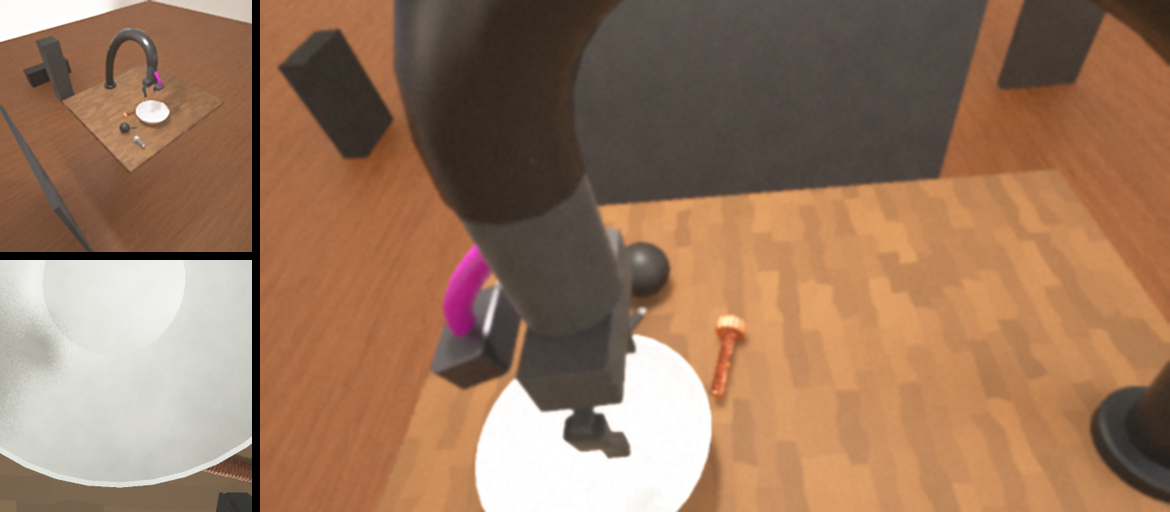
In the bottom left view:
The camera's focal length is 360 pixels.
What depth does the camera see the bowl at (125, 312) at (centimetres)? Around 20.0 centimetres.
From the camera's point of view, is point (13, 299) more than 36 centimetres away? Nope.
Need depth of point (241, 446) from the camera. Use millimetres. Estimated at 178 millimetres.
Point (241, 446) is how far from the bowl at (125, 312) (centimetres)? ~9.0 centimetres
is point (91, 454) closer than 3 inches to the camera Nope.
